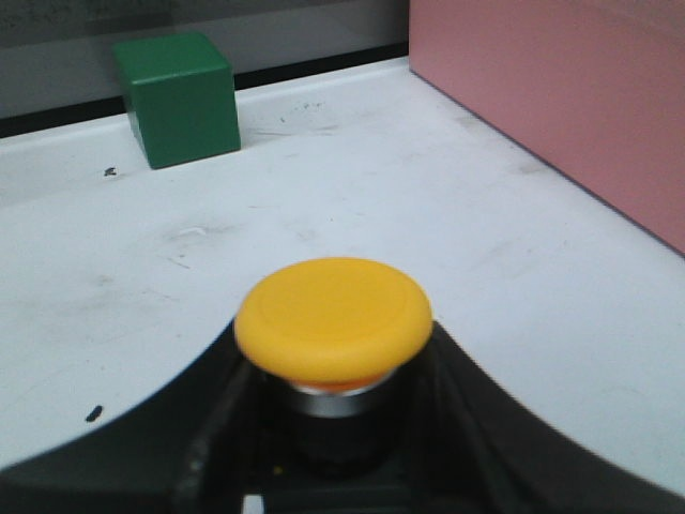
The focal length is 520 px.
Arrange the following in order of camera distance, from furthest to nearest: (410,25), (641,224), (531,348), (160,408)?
(410,25) > (641,224) > (531,348) > (160,408)

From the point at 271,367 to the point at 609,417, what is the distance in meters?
0.136

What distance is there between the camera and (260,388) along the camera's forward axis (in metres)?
0.098

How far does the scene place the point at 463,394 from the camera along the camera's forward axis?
0.271ft

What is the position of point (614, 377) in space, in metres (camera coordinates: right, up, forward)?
(0.096, -0.051, 0.186)

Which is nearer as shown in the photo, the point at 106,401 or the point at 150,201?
the point at 106,401

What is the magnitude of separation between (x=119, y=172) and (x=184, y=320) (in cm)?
10.7

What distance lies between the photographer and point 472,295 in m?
0.213

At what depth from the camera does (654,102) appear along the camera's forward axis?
212 mm

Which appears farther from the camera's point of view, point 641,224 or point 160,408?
point 641,224

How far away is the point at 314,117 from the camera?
12.48 inches

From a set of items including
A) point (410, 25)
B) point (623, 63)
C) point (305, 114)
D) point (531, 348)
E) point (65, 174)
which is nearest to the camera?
point (531, 348)

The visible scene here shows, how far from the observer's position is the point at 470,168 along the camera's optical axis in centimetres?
27.9

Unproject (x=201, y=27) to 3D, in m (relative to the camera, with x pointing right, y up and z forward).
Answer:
(-0.081, 0.118, 0.304)

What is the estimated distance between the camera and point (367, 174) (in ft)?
0.900

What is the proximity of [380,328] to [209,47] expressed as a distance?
21.9 centimetres

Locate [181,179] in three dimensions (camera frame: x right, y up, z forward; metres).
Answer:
(-0.081, 0.027, 0.264)

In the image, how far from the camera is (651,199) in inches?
9.04

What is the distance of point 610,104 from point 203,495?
9.04 inches

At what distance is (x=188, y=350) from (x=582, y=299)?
0.506ft

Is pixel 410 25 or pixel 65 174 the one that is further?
pixel 410 25

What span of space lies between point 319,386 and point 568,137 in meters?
0.215

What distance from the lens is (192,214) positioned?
0.244 m
